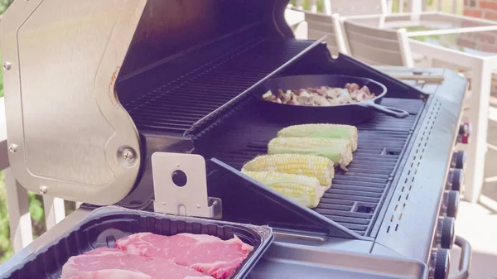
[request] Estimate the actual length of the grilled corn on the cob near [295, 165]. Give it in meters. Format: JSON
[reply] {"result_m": 0.18}
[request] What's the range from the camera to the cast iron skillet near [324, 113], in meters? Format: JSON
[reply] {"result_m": 2.05}
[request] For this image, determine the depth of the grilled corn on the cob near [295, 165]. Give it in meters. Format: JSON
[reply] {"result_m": 1.80}
